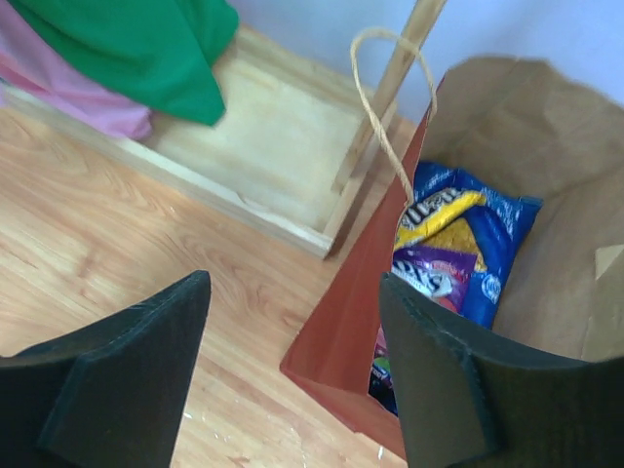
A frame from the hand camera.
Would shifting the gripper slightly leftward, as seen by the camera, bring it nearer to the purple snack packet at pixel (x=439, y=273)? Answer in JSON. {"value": "no"}
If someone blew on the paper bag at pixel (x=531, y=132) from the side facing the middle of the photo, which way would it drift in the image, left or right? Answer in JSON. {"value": "right"}
